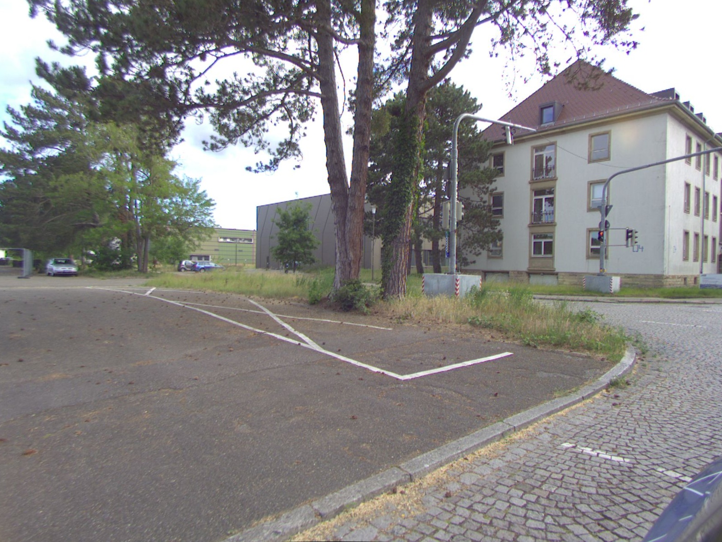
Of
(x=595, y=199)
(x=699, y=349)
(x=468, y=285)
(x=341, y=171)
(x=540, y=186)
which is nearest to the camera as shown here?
(x=699, y=349)

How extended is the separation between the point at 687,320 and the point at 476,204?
26.8 metres

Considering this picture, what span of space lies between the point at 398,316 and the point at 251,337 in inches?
155

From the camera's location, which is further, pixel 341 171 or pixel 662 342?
pixel 341 171

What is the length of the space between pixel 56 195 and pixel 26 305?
32.9 m

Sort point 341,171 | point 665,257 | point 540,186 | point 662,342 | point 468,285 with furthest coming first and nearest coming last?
1. point 540,186
2. point 665,257
3. point 468,285
4. point 341,171
5. point 662,342

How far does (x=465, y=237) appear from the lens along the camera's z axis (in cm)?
3624

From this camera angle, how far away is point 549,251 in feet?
133

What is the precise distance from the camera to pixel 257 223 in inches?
2820

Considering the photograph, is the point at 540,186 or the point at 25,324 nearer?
the point at 25,324

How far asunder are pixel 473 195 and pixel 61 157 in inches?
1436

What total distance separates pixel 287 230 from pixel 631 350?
3494 centimetres

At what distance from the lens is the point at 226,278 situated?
73.3 feet

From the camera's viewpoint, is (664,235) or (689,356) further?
(664,235)

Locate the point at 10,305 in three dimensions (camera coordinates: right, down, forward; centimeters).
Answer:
(-816, 78, 1002)

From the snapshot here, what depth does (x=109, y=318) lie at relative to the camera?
8.89 meters

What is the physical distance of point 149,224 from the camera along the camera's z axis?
37433 millimetres

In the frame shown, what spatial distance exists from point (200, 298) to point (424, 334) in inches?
312

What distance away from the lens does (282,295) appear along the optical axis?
47.2 feet

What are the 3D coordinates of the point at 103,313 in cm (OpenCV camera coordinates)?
(-560, 89, 944)

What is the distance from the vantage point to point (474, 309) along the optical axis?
1159 centimetres

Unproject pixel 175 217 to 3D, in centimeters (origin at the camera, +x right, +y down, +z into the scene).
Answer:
(-1506, -415, 3551)

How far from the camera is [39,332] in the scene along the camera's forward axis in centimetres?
726
